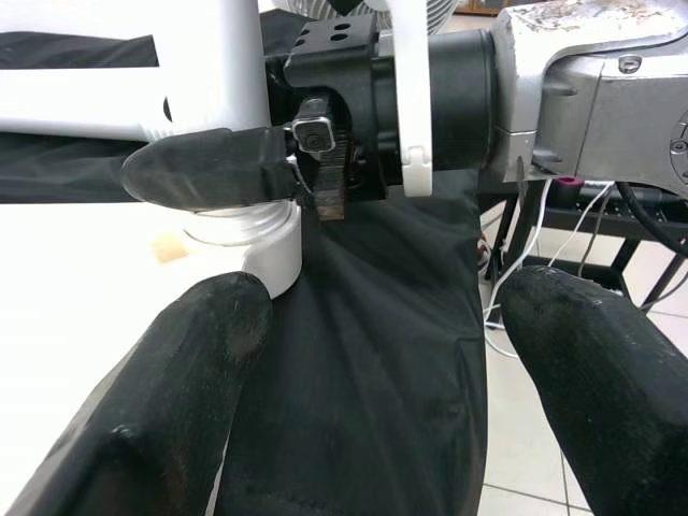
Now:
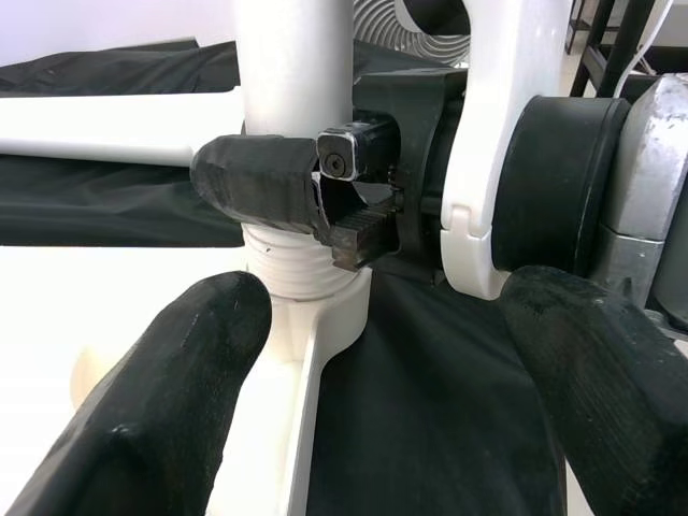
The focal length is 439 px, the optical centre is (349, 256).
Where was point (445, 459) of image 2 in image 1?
[368, 404]
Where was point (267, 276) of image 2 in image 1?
[199, 232]
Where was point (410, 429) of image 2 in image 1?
[338, 378]
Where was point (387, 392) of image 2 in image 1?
[320, 346]
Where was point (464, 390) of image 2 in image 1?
[394, 344]
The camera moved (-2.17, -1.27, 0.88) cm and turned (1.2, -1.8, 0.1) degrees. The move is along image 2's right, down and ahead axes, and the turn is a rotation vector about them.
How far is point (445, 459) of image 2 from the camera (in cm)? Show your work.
In image 1: (368, 404)
Lens distortion: small
Without the rotation = (368, 404) rotated by (-1.2, 1.8, -0.1) degrees = (382, 415)
Parallax in x = 382 - 445 = -63 px
Pixels from centre = 382 - 349 = 33 px
Depth = (focal length * move right - pixels from centre * move ahead) / parallax = (439 * (-2.17) - 33 * 0.88) / (-63) = (-952.63 - 29.04) / (-63) = -981.67 / (-63) = 15.6 cm
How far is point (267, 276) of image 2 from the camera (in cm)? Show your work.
In image 1: (199, 232)
Lens distortion: small
Without the rotation = (199, 232) rotated by (-1.2, 1.8, -0.1) degrees = (214, 242)
Parallax in x = 214 - 267 = -53 px
Pixels from centre = 214 - 349 = -135 px
Depth = (focal length * move right - pixels from centre * move ahead) / parallax = (439 * (-2.17) - (-135) * 0.88) / (-53) = (-952.63 - (-118.8)) / (-53) = -833.83 / (-53) = 15.7 cm
